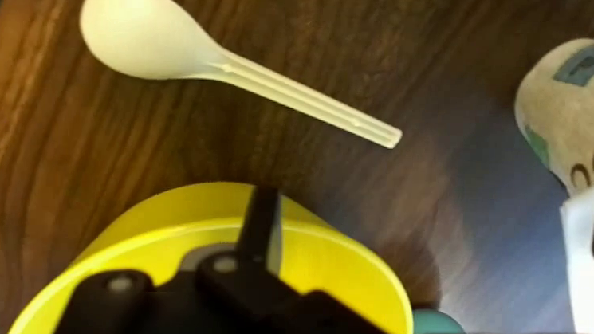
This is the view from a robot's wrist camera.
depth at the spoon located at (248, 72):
251 millimetres.
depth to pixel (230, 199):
247 millimetres.
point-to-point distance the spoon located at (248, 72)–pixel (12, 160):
107 millimetres.
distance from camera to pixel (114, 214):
283 millimetres.
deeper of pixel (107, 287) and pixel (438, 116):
Pixel (438, 116).
